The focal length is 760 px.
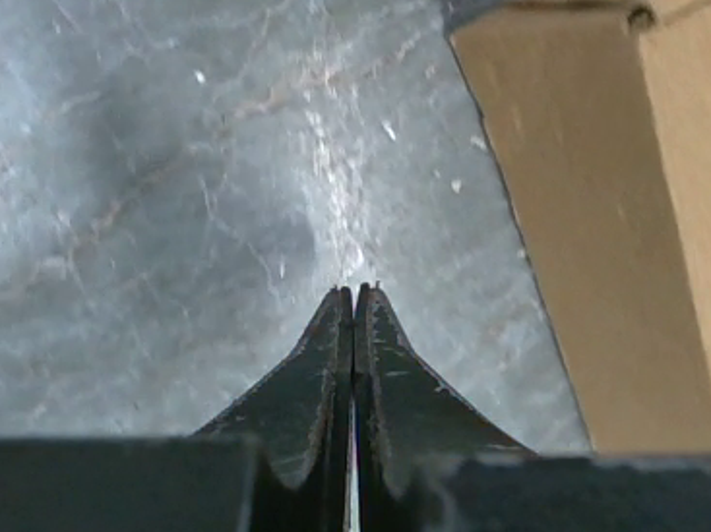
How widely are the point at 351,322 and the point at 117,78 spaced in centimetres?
6.7

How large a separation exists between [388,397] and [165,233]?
8.1 cm

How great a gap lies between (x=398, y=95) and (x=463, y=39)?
0.061 feet

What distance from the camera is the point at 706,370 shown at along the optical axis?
147 millimetres

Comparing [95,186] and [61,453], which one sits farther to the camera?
[95,186]

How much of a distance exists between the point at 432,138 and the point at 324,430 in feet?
0.326

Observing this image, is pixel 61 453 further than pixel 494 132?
No

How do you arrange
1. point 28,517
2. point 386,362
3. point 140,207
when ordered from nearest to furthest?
point 28,517
point 386,362
point 140,207

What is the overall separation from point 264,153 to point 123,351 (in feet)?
0.169

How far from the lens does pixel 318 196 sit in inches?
6.52

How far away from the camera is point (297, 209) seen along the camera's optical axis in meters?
0.165

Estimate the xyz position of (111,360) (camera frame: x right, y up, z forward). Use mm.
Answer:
(-52, -20, 163)

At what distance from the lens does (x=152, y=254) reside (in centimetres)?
15.9

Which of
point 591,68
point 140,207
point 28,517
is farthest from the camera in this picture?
point 140,207

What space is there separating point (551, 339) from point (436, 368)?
0.105ft

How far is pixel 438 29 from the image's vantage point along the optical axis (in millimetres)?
162

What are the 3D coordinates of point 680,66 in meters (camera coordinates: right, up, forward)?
(0.054, 0.033, 0.124)

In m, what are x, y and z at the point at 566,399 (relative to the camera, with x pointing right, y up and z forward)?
(0.056, -0.035, 0.205)

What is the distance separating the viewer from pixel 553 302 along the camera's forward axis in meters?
0.186

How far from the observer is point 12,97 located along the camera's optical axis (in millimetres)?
141

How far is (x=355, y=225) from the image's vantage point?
170mm

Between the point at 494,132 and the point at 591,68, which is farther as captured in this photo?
the point at 494,132

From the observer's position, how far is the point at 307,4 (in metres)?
0.152
